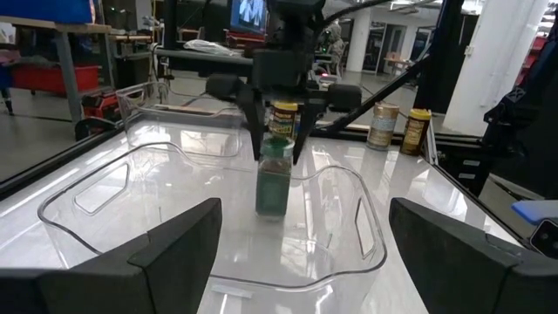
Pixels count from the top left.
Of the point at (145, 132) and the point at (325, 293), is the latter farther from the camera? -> No.
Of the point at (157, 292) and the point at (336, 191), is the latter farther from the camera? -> Yes.
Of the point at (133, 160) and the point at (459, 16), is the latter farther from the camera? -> Yes.
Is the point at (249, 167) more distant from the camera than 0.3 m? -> Yes.
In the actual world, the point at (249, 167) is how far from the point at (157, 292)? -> 0.472 m.
